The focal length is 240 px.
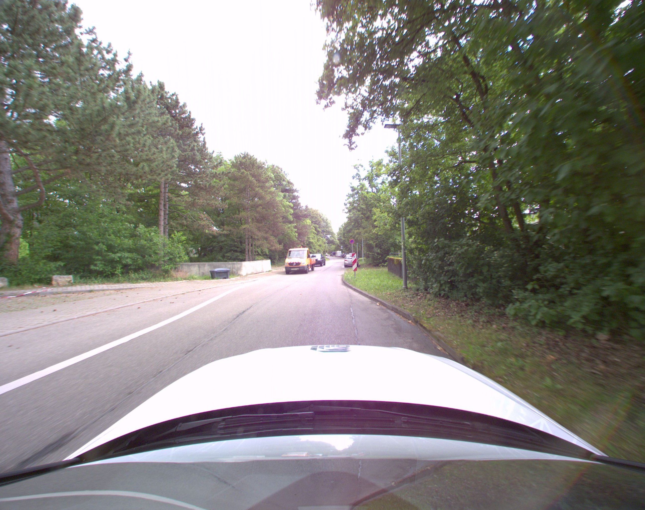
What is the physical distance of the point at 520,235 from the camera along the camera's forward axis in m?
4.96

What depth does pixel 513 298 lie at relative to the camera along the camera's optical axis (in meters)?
4.85

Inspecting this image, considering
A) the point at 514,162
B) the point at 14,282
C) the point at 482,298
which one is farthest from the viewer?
the point at 14,282

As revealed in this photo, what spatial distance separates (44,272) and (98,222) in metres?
3.55

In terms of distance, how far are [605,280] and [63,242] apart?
2174 centimetres

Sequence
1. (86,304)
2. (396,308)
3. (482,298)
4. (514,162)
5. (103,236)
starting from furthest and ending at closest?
1. (103,236)
2. (86,304)
3. (396,308)
4. (482,298)
5. (514,162)

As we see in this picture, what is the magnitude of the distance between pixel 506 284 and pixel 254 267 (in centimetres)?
1761

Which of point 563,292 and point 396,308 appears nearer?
point 563,292

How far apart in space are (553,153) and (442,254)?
179 inches

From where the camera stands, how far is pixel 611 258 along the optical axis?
279cm

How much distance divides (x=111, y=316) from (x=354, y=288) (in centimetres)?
808

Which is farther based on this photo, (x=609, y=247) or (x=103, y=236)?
(x=103, y=236)

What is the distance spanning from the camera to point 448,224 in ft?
22.0

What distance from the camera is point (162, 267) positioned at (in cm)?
1539

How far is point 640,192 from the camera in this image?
2063mm

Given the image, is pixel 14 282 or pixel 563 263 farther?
pixel 14 282

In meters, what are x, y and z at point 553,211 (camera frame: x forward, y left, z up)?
(2.89, -2.71, 0.50)

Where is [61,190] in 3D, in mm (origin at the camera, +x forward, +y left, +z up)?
(16057, 17667, 4159)

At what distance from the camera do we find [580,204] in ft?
7.61

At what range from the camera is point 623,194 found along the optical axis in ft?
6.94

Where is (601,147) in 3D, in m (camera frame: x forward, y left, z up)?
(2.14, -2.43, 0.93)

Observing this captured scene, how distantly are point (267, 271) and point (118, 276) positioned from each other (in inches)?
431

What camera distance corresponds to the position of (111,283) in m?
13.0
